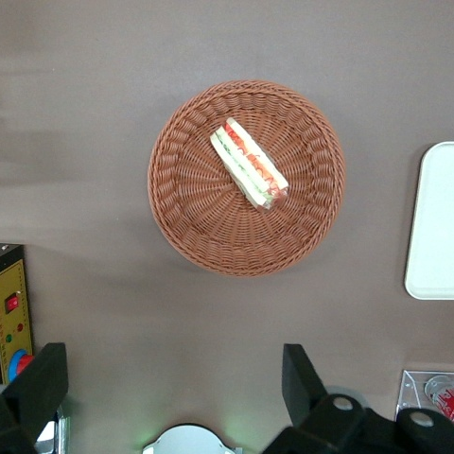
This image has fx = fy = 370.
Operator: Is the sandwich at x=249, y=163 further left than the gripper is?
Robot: No
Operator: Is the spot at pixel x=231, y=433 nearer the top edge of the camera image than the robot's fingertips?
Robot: No.
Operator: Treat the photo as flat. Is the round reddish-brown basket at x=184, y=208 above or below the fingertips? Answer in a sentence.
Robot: In the photo, the round reddish-brown basket at x=184, y=208 is above the fingertips.
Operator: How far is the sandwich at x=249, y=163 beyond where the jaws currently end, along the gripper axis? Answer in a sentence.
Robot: I'd say 35.1 centimeters.
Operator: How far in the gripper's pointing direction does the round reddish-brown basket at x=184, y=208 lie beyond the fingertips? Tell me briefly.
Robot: Around 44.8 centimeters forward.
